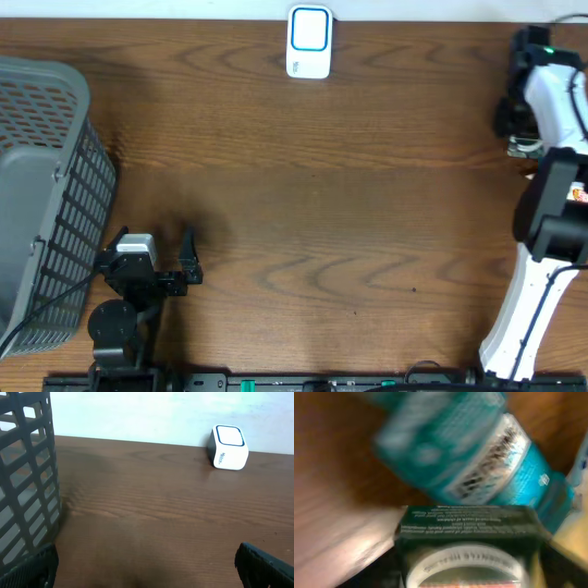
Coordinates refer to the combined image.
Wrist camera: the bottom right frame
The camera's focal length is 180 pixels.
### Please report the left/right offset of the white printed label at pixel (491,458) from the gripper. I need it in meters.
right 0.013 m

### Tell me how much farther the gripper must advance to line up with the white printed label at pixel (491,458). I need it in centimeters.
approximately 2.2 cm

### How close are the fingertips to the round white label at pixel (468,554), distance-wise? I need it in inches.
approximately 0.7 in

